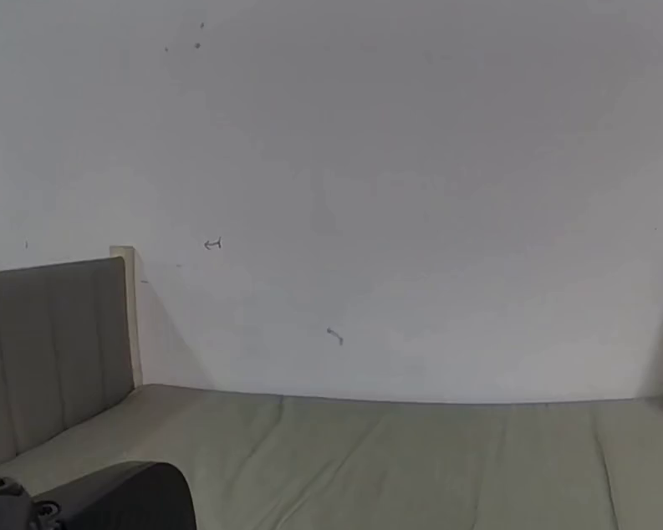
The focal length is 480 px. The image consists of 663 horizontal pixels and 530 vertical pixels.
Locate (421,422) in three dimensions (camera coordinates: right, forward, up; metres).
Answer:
(0.192, 1.030, -0.359)

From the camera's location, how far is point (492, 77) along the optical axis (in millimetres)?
1071

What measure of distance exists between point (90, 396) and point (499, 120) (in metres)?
1.214

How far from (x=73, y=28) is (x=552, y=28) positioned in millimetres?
1461

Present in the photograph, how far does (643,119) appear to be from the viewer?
988 millimetres

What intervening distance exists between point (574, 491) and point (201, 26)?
55.96 inches

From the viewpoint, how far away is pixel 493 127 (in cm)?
108.3

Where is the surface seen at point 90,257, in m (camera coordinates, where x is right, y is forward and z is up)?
(-0.733, 1.351, 0.017)

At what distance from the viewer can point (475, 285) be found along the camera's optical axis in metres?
1.124

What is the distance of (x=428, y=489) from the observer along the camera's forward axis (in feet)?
2.432

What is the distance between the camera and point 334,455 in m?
0.894

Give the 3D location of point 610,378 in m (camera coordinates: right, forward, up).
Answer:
(0.708, 1.062, -0.308)

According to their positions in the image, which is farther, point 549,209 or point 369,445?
point 549,209

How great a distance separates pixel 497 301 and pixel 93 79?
4.409 feet

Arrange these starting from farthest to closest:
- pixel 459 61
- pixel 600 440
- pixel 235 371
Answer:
pixel 235 371
pixel 459 61
pixel 600 440

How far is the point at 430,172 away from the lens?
3.694 ft

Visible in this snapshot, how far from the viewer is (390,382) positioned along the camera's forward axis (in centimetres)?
118.7

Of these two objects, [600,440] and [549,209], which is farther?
[549,209]

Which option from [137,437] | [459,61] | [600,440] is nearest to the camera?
[600,440]

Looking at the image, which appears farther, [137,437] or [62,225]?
[62,225]

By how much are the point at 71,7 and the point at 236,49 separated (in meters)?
0.696

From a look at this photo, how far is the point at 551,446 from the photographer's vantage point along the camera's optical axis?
2.768 feet

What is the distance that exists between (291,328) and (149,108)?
73.3 centimetres
